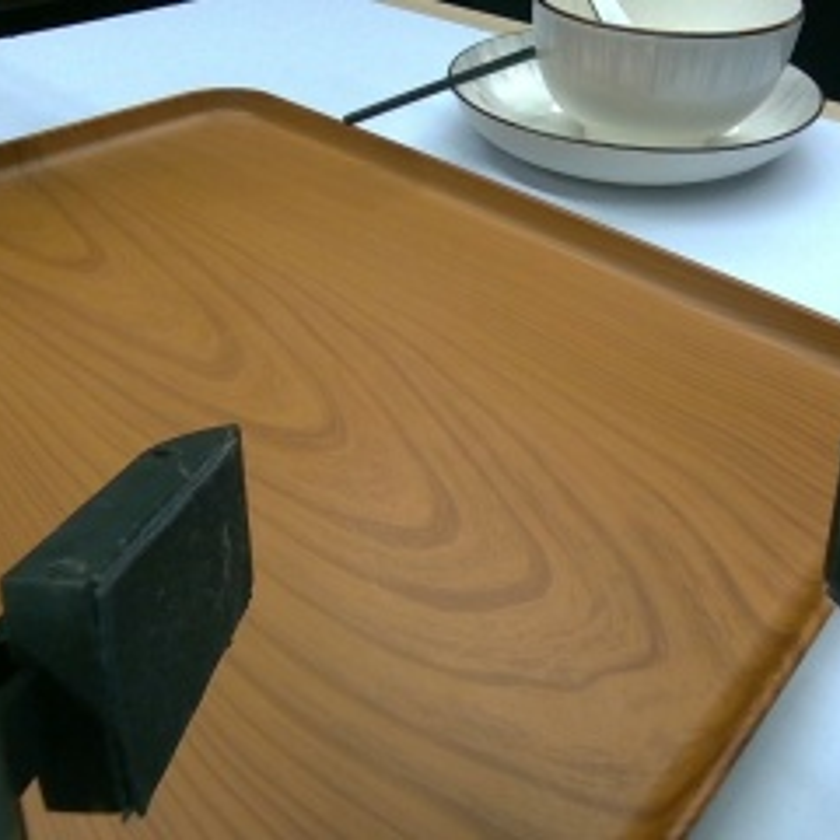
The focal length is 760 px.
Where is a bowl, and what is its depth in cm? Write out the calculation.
Position in the image: (666, 78)
Edges: (544, 71), (782, 71)
Size in pixels = 782 - 544 = 238 px
Actual size ≈ 9.7 cm
Distance from the camera = focal length × actual size / size in pixels = 760 × 9.7 / 238 = 31.0 cm
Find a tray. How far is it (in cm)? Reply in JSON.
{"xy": [540, 411], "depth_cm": 22.5}
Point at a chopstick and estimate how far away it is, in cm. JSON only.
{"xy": [372, 113], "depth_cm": 37.9}
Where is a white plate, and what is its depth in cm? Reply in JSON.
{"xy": [757, 138], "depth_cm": 31.7}
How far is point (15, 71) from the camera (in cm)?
44.9
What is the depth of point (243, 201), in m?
0.32
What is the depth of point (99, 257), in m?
0.29
